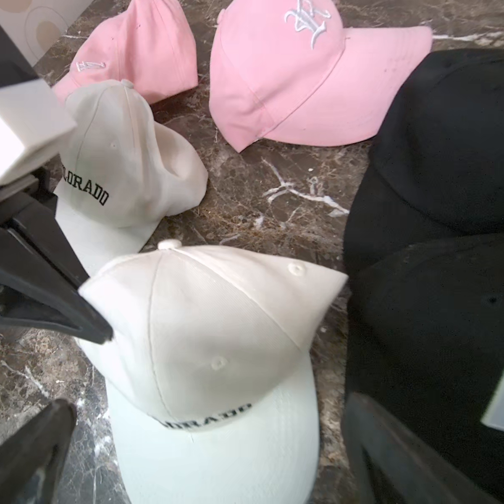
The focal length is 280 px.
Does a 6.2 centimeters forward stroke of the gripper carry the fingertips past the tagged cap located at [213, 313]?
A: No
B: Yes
B
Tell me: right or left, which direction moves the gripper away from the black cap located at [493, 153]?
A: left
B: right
A
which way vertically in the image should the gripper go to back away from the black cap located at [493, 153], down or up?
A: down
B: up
A
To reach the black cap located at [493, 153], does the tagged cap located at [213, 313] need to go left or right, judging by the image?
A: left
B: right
B
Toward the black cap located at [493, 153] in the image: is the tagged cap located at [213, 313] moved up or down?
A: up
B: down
A
